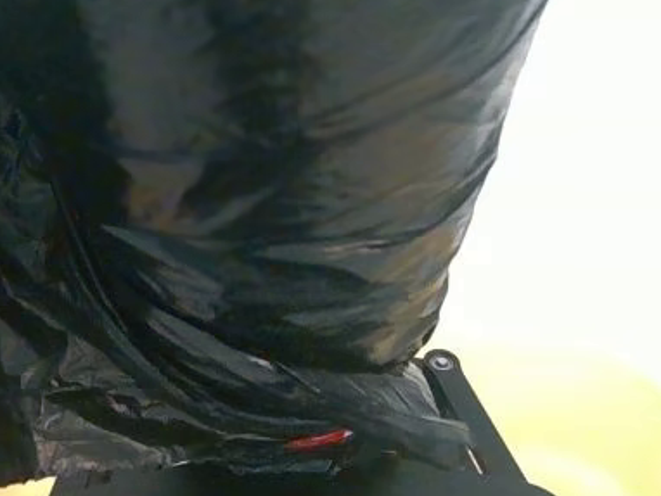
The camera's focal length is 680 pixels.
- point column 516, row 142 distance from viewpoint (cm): 34.2
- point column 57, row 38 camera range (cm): 6.2
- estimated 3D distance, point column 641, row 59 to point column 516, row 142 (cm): 6.4
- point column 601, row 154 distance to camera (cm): 34.3
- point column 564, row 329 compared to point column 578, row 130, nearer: point column 578, row 130
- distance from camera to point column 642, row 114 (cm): 33.2
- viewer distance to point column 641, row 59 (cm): 31.7
